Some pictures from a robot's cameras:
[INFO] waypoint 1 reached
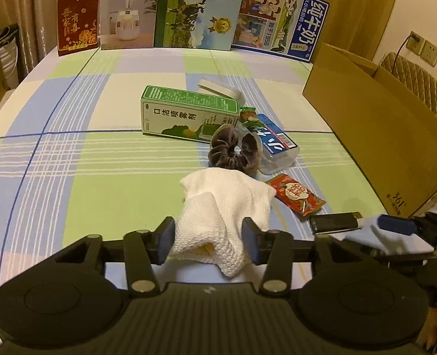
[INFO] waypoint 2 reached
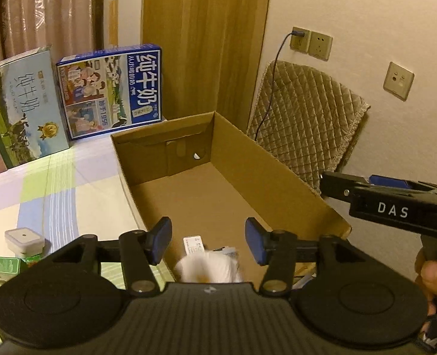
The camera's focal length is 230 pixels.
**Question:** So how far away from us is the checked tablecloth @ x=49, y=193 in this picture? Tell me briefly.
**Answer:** Roughly 15 in.

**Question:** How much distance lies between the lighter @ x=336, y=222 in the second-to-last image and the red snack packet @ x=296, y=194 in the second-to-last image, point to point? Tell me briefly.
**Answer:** About 2 in apart.

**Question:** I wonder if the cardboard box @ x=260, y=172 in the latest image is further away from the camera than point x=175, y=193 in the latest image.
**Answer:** no

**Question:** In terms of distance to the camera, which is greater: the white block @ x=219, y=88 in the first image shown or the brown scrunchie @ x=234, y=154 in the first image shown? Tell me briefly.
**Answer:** Looks like the white block.

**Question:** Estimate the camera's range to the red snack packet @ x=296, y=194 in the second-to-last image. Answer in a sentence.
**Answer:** The depth is 9 in.

